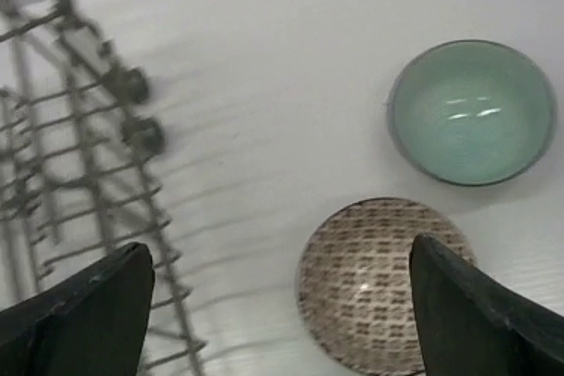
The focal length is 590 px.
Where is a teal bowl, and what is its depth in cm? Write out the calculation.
Location: (472, 112)
Edge pixels: (387, 113), (557, 113)
Size in pixels = 557 − 387 = 170 px
Actual size ≈ 11.5 cm
Depth = focal length × actual size ÷ size in pixels = 590 × 11.5 ÷ 170 = 39.9 cm
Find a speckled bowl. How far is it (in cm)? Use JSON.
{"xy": [384, 284], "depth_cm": 43.1}
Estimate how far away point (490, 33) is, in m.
0.488
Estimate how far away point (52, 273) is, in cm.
46.3
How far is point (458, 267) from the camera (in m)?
0.119
